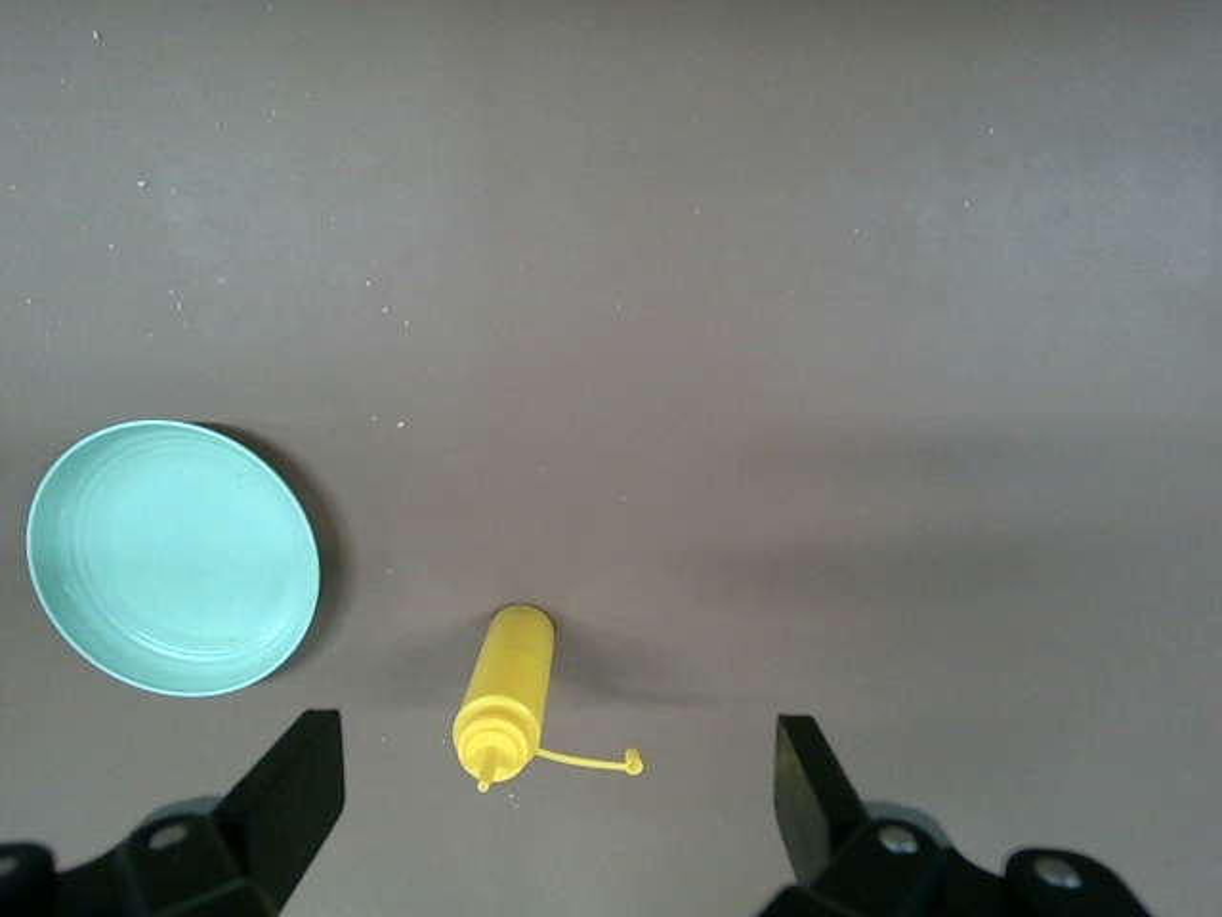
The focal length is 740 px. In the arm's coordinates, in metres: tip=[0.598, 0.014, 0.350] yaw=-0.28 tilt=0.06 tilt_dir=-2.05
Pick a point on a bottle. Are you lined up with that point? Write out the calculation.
Bottle: at (508, 688)
Going straight down, the gripper lands at: (601, 457)
Offset right in the image ≈ -0.049 m
Offset up in the image ≈ -0.105 m
Image right, in the arm's axes = (cos(yaw), sin(yaw)) = (cos(-0.28), sin(-0.28)) = (0.961, -0.276)
Image up, in the arm's axes = (-sin(yaw), cos(yaw)) = (0.276, 0.961)
Move = offset right * image right + offset up * image up = -0.049 * (0.961, -0.276) + (-0.105) * (0.276, 0.961) = (-0.076, -0.087) m
Goal = tip + move = (0.598, 0.014) + (-0.076, -0.087) = (0.522, -0.073) m
Distance to move = sqrt((-0.076)^2 + (-0.087)^2) = 0.116 m
Lined up (within 0.02 m)? 0.116 >= 0.02, so no
